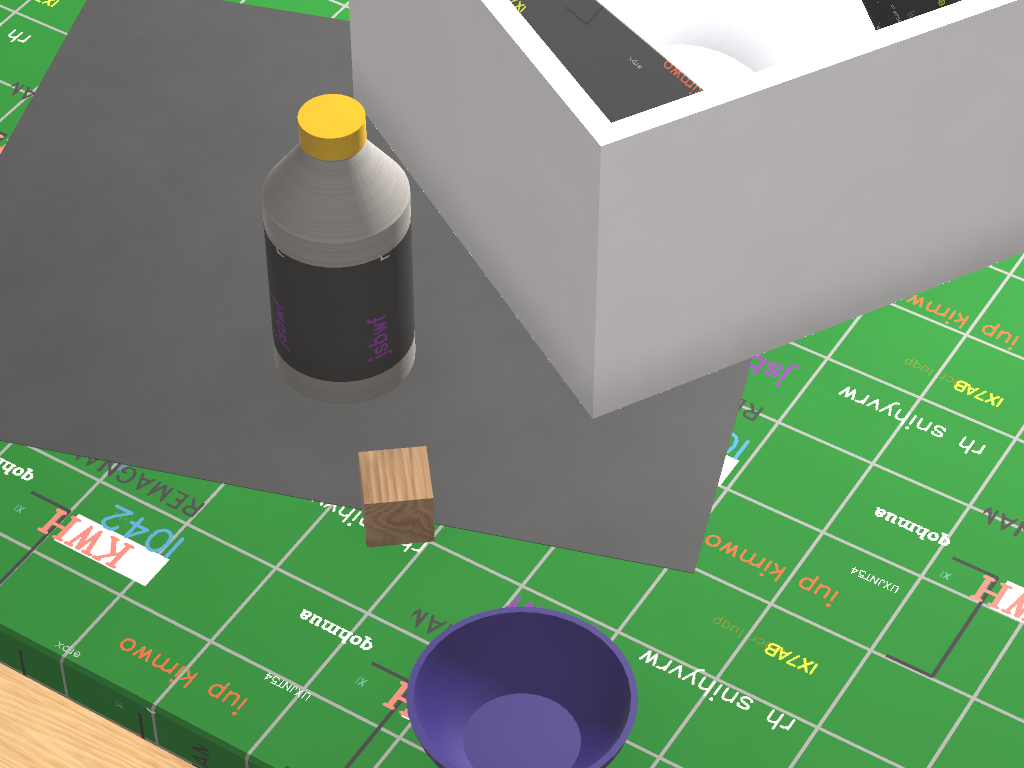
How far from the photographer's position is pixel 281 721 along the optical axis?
1.24 metres

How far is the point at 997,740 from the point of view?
123.6cm

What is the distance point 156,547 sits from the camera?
4.297 ft

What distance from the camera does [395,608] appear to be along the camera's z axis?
4.217 feet

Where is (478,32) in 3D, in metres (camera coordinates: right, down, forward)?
(-0.015, -0.160, 1.327)

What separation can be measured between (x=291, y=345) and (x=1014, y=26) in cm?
36.2

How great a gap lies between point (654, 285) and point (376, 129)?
0.24 metres

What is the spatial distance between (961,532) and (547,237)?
231mm

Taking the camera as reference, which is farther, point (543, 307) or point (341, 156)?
point (543, 307)

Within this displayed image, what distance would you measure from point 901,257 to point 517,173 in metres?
0.20

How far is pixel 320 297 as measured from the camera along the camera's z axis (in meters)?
1.32

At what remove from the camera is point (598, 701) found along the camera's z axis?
1.23 metres

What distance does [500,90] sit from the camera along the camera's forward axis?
132.7 cm

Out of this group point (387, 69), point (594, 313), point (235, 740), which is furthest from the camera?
point (387, 69)

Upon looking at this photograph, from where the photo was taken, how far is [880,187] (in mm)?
1353

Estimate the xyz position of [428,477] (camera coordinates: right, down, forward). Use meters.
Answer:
(-0.037, 0.042, 1.299)

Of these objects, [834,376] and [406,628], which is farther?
[834,376]
